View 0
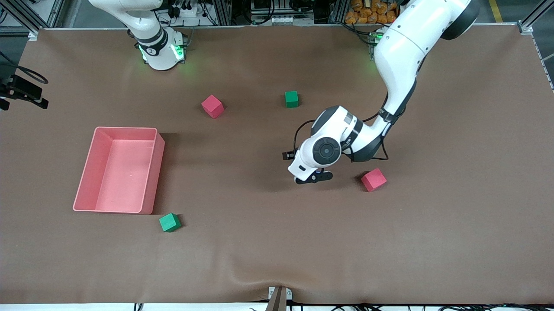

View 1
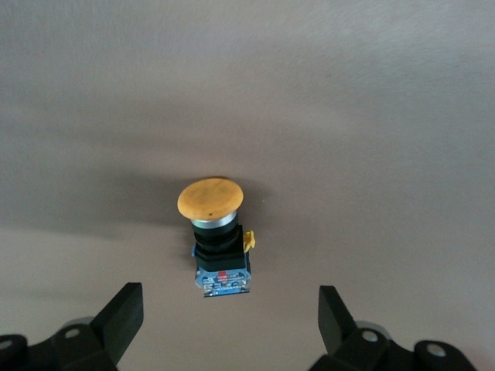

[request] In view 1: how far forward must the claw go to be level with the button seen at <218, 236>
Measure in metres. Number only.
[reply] 0.015
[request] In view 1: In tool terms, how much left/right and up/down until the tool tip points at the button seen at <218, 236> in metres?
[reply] left 0.008, up 0.033
